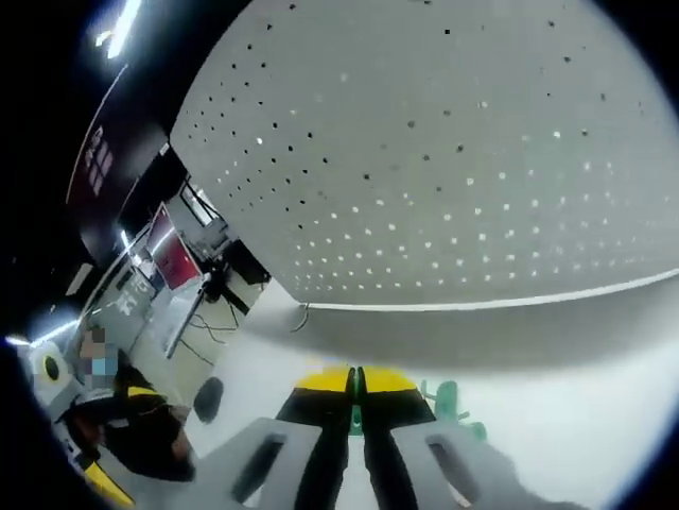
Measured point to point, pixel 505,425 and the green hook at 451,410 are 5.7 cm apart.
The distance between the lens and pixel 421,187 is 16.0 cm.
The depth of pixel 340,386 is 8.1 cm.
